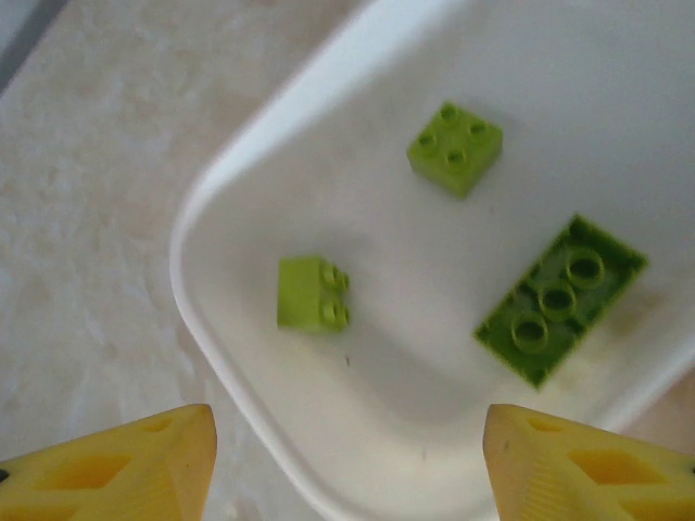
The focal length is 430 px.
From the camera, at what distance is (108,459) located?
0.070 meters

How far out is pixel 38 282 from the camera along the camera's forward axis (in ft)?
0.926

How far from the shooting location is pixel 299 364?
193 mm

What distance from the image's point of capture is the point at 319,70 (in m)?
0.174

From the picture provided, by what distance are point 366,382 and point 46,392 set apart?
0.666 ft

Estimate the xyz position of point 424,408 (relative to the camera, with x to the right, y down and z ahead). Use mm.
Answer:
(34, 63, 189)

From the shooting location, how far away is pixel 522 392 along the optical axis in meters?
0.176

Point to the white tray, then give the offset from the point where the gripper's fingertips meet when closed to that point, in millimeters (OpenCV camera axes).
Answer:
[217,217], offset (-57, -56, 91)

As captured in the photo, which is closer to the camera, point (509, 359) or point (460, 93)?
point (509, 359)

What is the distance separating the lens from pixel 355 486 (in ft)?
0.458

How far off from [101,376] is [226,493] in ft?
0.344

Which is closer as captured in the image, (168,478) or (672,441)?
(168,478)

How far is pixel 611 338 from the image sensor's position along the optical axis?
0.171 metres

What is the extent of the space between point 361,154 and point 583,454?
0.591 ft

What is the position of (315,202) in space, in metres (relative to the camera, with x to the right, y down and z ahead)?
(-0.017, -0.033, 0.224)

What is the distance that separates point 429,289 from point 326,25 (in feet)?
0.582

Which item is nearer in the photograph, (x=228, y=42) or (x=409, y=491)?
(x=409, y=491)

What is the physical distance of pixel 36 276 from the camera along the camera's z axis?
0.284 meters
